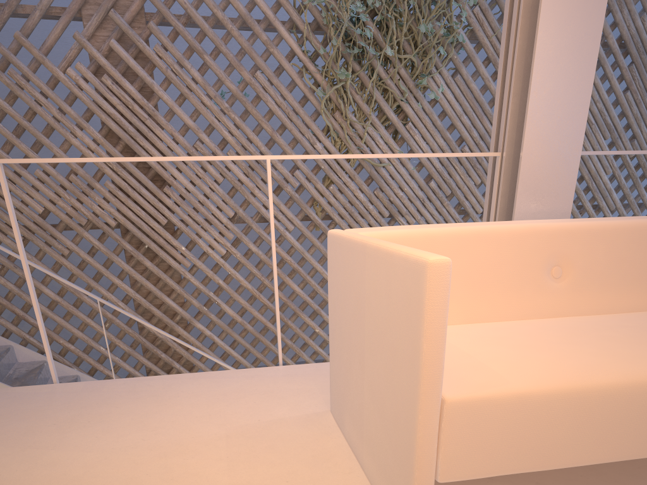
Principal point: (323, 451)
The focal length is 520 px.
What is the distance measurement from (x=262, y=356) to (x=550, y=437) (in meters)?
2.33

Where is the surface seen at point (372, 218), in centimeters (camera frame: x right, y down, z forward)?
(25, -120, 268)

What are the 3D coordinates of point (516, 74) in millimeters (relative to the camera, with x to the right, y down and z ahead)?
(437, -855, 1178)

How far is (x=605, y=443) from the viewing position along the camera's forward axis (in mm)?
635

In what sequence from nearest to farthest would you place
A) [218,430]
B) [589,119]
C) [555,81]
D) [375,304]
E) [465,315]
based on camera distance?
[375,304] → [465,315] → [218,430] → [555,81] → [589,119]

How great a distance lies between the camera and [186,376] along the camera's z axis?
1.32 meters

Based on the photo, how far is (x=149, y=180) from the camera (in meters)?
2.32

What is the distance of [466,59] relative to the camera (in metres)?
2.56

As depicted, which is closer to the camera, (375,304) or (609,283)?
(375,304)

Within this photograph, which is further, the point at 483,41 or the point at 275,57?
the point at 483,41

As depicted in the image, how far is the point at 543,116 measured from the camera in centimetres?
115

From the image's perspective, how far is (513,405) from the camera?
59cm

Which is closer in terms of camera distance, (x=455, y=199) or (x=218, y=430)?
(x=218, y=430)

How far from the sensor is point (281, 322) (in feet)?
13.8

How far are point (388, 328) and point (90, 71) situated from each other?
2263 millimetres

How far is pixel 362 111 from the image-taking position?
2476mm

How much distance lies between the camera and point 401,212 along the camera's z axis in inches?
107

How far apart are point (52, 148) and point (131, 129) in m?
0.33

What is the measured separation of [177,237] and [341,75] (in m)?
1.04

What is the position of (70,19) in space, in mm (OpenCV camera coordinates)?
(-1005, -1717, 2064)

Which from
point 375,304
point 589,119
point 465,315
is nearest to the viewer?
point 375,304

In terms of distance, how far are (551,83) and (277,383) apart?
89 centimetres

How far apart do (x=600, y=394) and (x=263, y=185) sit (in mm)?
2289
